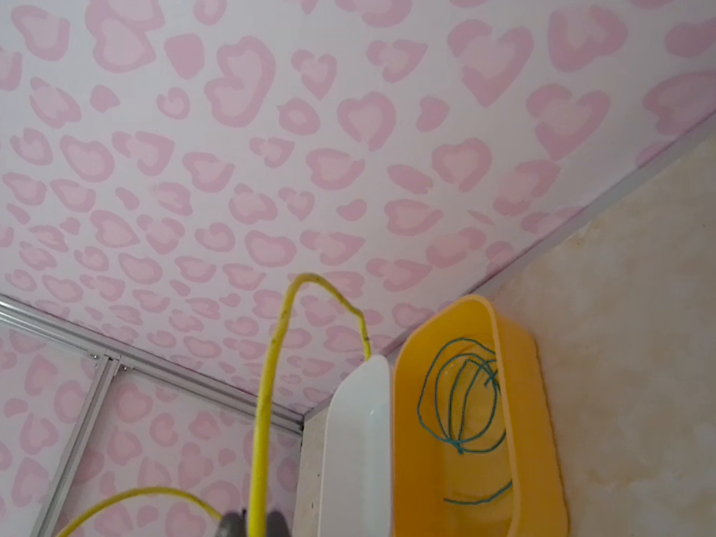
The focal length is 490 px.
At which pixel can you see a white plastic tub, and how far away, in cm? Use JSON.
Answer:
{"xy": [357, 472], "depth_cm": 70.6}

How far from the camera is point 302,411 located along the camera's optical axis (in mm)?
1007

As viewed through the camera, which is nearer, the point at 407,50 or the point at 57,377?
the point at 407,50

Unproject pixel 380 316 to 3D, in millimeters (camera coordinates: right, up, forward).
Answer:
(26, -67, 759)

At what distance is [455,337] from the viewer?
1.995ft

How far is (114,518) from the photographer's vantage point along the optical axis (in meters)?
0.76

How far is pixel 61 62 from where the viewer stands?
1.579 ft

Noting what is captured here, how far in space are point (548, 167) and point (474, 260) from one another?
0.15 m

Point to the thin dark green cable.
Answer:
[460, 397]

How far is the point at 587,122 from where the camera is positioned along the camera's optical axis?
1.701 feet

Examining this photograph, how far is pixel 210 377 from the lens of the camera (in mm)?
943

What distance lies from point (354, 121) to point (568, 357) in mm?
293

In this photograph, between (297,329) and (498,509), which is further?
(297,329)

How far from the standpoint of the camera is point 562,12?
0.45 m

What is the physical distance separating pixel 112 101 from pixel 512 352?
1.591ft

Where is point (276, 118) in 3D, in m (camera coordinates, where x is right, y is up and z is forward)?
(-0.090, 0.152, 0.525)

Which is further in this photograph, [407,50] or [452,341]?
[452,341]

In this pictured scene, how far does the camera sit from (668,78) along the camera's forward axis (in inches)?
19.13

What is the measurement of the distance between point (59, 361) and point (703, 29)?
951 mm
